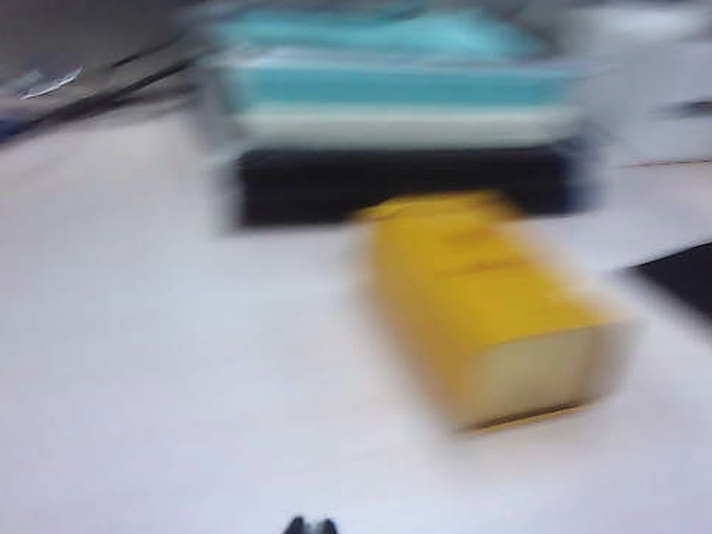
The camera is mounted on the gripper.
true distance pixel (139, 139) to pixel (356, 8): 22 centimeters.
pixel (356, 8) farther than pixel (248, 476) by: 31 centimeters.
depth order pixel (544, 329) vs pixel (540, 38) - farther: Pixel (540, 38).
